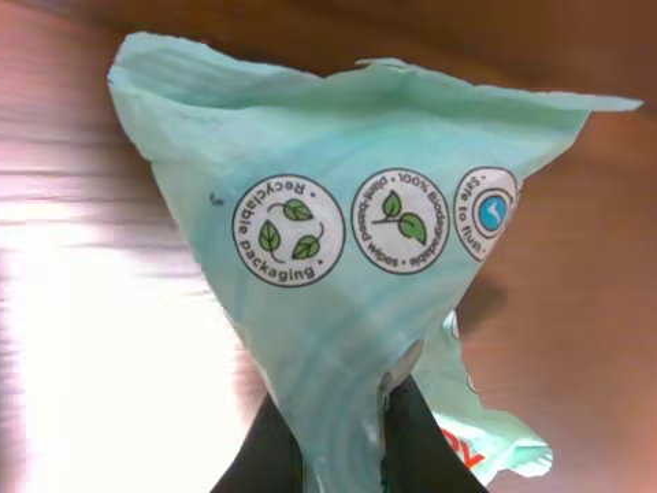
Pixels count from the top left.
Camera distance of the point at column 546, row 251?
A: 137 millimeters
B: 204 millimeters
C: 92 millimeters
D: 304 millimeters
A: 137 millimeters
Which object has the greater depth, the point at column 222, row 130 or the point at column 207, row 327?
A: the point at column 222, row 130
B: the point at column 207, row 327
B: the point at column 207, row 327
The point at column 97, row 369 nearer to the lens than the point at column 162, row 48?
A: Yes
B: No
B: No
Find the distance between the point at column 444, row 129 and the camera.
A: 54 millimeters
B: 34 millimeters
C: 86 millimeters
C: 86 millimeters
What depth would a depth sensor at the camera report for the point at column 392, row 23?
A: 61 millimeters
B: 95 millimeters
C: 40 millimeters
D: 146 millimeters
B: 95 millimeters
